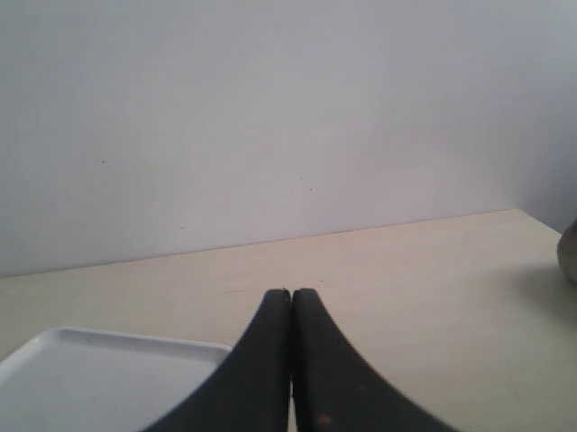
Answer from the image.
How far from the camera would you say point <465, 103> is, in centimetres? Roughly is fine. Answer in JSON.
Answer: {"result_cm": 66}
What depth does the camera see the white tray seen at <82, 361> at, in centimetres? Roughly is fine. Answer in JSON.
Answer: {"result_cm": 47}
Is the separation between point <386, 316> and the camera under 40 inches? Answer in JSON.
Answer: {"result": true}
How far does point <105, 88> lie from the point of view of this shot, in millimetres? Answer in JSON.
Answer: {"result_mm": 605}
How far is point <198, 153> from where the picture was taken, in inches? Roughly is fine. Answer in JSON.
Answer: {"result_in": 26}
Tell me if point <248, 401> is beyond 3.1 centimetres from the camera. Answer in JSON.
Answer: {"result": true}
